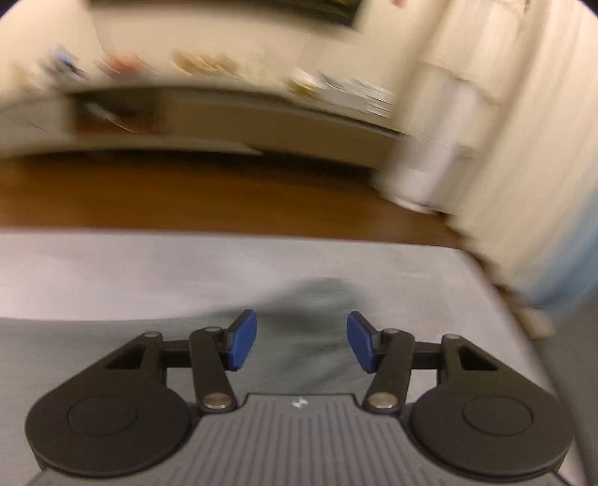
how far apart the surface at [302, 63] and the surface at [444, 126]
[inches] around 35.1 in
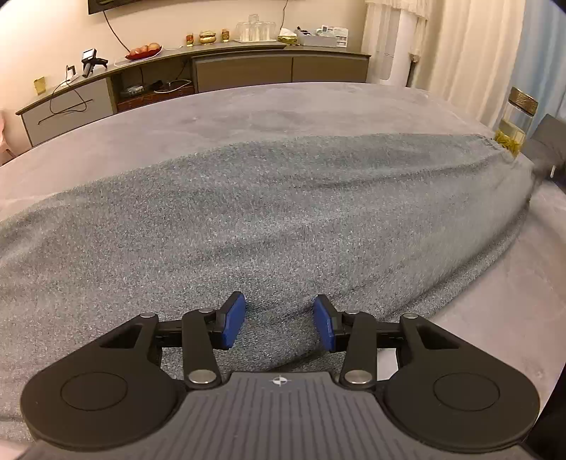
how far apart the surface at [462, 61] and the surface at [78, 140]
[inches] around 89.5 in
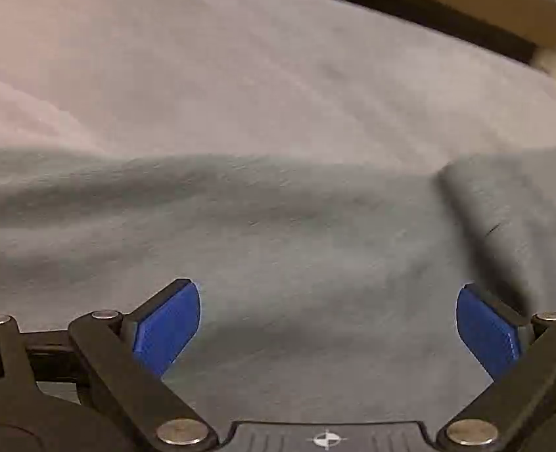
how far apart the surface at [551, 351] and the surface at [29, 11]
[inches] around 16.0 in
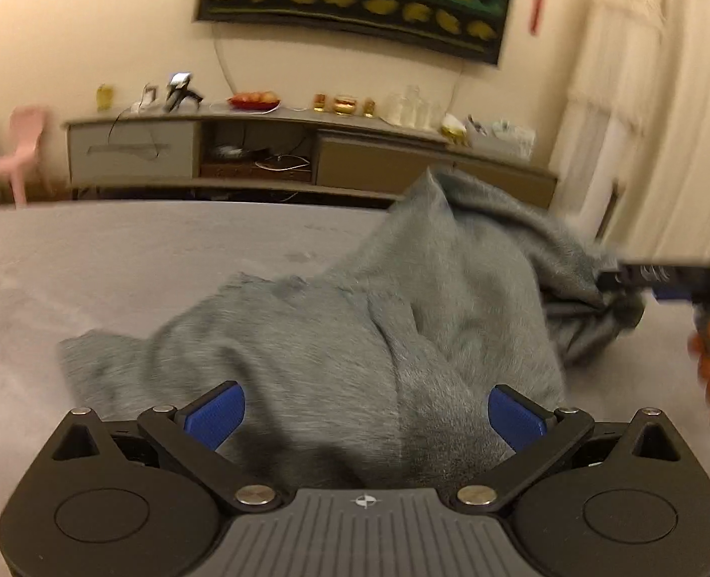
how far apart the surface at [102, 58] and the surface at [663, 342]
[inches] around 90.0 in
